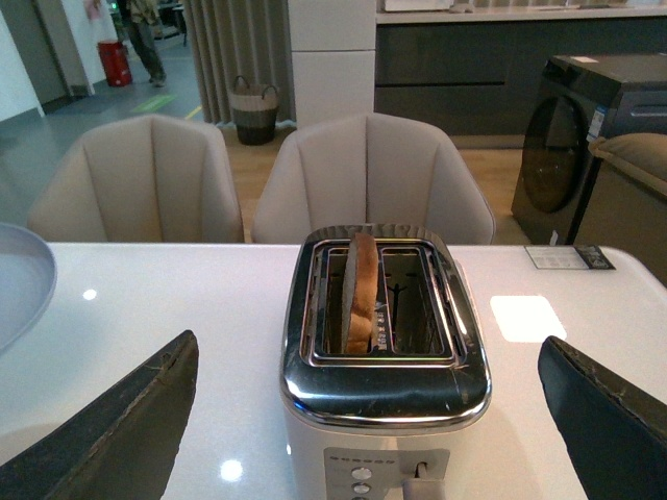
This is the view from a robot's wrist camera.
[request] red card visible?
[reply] no
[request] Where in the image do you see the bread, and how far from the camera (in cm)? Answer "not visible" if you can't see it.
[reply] (360, 282), 32.1cm
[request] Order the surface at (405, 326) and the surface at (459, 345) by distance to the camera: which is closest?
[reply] the surface at (459, 345)
